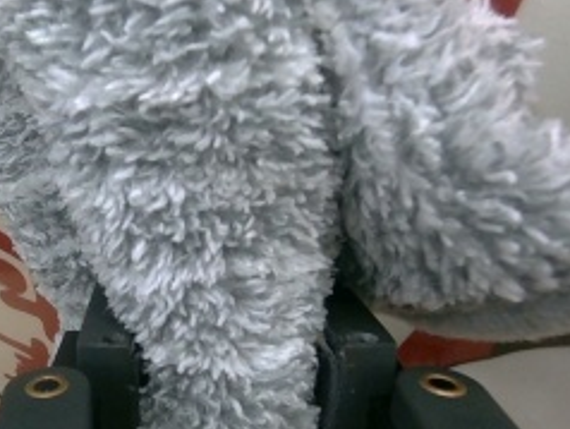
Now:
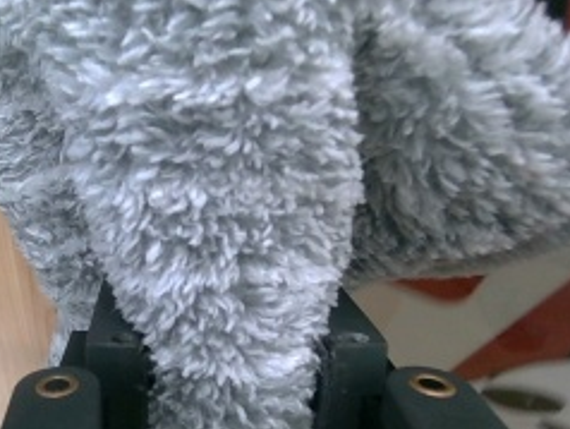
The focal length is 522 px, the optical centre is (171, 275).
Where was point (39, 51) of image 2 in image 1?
moved
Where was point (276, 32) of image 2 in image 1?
moved
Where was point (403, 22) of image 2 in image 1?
out of view
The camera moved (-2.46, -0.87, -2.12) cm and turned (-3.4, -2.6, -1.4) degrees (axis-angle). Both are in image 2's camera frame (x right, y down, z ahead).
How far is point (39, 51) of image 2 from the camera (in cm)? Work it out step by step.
In image 1: it moved, so can't triangulate
Estimated depth ≈ 7.2 cm
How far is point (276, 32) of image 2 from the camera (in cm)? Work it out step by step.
In image 1: it moved, so can't triangulate
Estimated depth ≈ 6.5 cm
